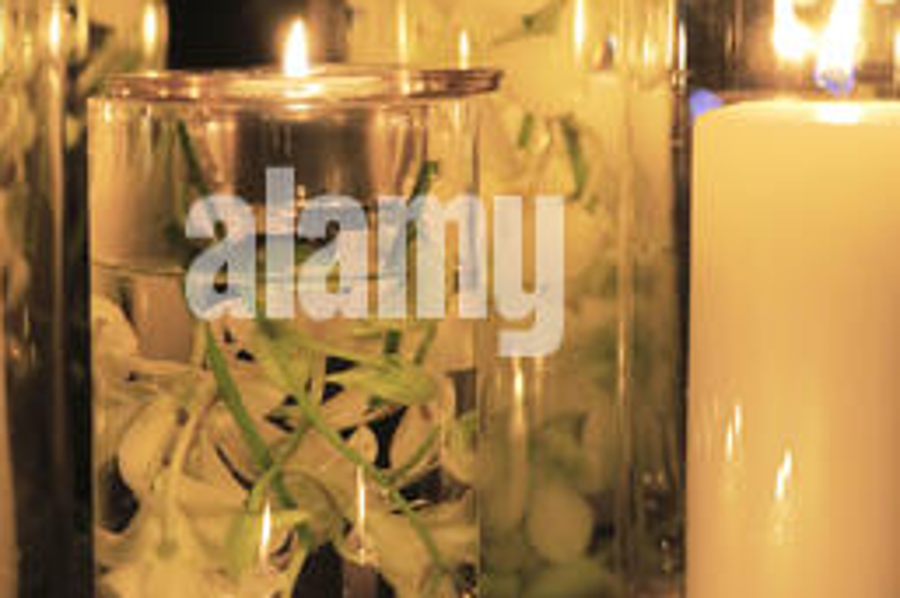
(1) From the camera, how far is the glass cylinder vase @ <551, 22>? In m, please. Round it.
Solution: 0.91 m
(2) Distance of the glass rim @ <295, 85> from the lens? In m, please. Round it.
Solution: 0.80 m
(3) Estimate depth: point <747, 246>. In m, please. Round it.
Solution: 0.82 m
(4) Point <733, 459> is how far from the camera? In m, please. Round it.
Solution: 0.83 m
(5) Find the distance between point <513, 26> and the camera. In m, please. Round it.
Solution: 0.90 m
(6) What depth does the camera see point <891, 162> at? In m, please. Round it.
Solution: 0.80 m
